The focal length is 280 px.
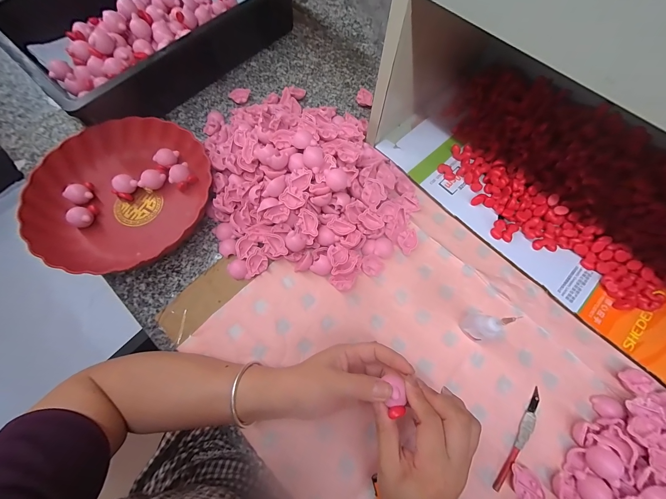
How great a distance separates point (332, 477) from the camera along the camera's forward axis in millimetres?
303

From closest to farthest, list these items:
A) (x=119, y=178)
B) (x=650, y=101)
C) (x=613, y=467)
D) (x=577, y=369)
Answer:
(x=650, y=101)
(x=613, y=467)
(x=577, y=369)
(x=119, y=178)

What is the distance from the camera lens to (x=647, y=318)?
358mm

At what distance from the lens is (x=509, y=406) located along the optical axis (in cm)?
33.4

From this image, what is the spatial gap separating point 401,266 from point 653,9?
0.293m

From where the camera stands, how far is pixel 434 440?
224 millimetres

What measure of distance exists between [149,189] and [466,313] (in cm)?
49.0

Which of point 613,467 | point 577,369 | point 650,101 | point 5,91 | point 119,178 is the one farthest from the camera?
point 5,91

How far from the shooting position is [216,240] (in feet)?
1.350

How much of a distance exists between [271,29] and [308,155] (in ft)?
1.118

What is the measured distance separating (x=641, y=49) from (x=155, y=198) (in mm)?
535

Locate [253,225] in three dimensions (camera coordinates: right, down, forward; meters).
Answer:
(-0.108, -0.033, 0.386)

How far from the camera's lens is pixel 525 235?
39.6 cm

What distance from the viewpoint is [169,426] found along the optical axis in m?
0.280

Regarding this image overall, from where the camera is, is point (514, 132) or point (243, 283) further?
point (514, 132)

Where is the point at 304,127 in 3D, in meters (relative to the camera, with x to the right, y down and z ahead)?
(-0.040, -0.169, 0.391)

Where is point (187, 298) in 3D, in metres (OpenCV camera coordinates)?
(-0.192, 0.065, 0.372)

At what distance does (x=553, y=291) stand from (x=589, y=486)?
0.207m

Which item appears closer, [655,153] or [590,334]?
[590,334]

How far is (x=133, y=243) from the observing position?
406 mm

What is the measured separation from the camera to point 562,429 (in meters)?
0.322

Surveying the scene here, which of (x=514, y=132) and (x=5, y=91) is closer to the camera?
(x=514, y=132)

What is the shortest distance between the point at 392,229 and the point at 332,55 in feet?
1.278
